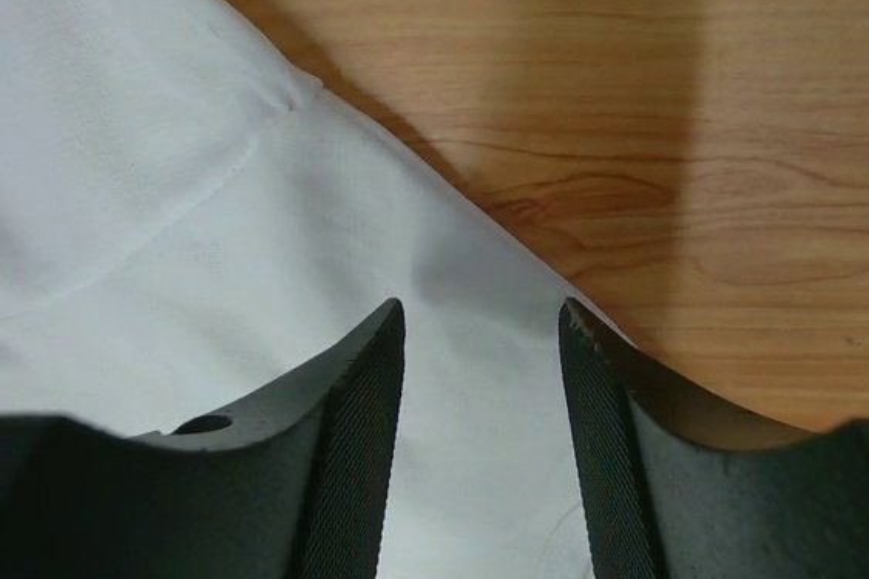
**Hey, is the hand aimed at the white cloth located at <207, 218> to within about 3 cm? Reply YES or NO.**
NO

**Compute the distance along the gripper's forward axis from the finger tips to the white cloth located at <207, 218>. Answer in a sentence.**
The gripper's remaining advance to be level with the white cloth located at <207, 218> is 2.6 cm.

